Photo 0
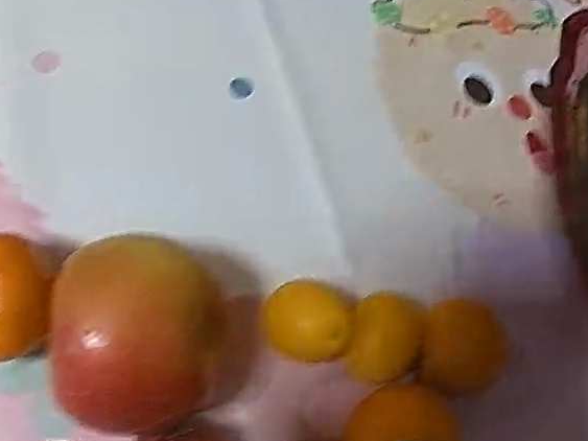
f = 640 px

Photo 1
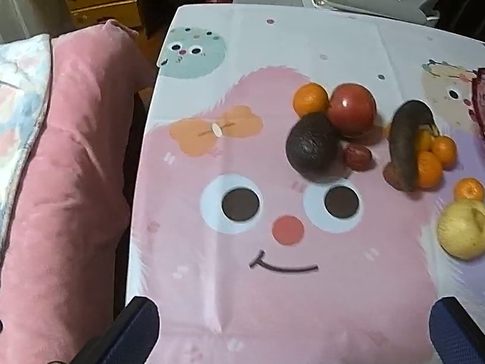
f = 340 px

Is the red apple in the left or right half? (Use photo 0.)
Left

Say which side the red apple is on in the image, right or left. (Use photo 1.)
Right

